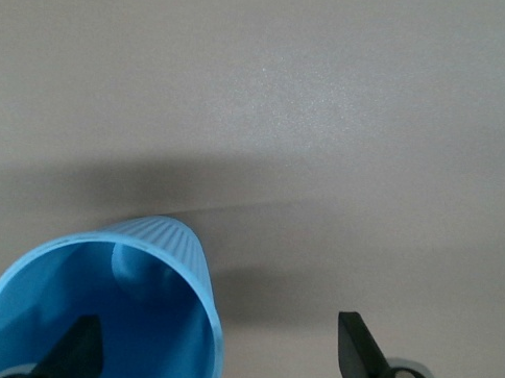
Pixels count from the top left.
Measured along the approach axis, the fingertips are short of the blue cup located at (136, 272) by 7 cm.
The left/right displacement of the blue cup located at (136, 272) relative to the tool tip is 5 cm left.
